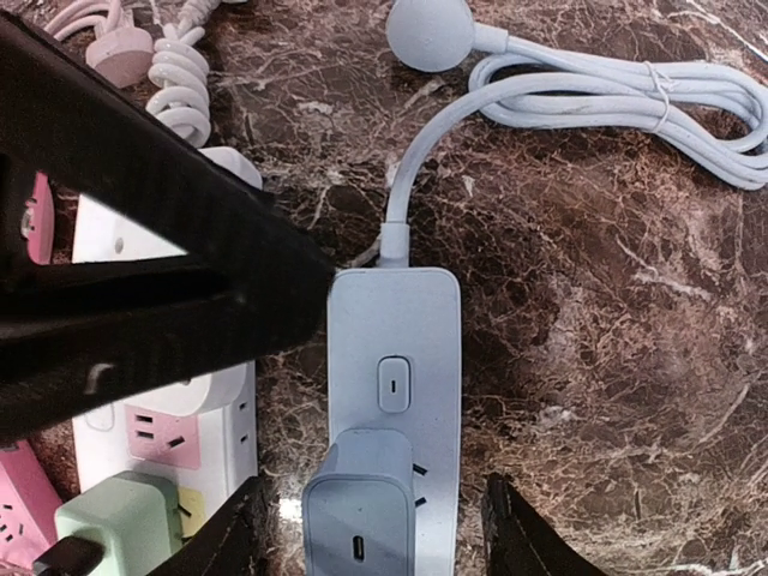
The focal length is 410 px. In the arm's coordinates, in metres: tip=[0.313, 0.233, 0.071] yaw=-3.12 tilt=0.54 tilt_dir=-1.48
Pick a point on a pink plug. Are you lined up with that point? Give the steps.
Pink plug: pixel (39, 216)
Where the gripper would land: (374, 497)
Gap right in the image ~ -0.152 m
Gap up in the image ~ 0.089 m
Image right, in the arm's axes = (cos(yaw), sin(yaw)) = (cos(-3.12), sin(-3.12)) = (-1.000, -0.022)
Image up, in the arm's axes = (-sin(yaw), cos(yaw)) = (0.022, -1.000)
Move = gap right * image right + gap up * image up = -0.152 * (-1.000, -0.022) + 0.089 * (0.022, -1.000) = (0.154, -0.086) m
Target = tip + move = (0.313, 0.233) + (0.154, -0.086) = (0.467, 0.147) m
Distance to move = sqrt(0.154**2 + (-0.086)**2) = 0.176 m
Lined up (within 0.02 m)? 0.176 >= 0.02, so no
